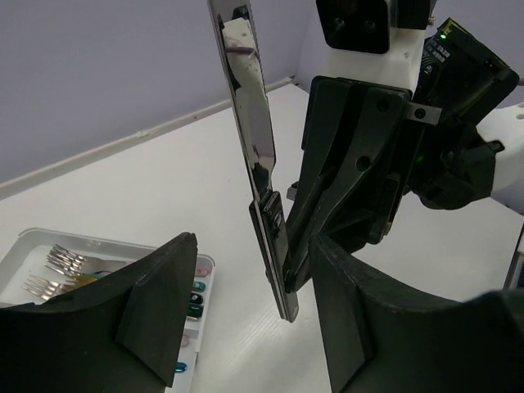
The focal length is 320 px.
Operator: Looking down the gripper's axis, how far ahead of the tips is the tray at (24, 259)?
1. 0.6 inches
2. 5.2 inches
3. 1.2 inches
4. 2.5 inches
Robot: 2.
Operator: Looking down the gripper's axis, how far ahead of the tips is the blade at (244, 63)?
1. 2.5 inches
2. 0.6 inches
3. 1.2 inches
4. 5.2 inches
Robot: 3.
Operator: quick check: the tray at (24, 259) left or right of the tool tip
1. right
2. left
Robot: 2.
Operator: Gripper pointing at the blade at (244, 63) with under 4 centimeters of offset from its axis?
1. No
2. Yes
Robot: 1.
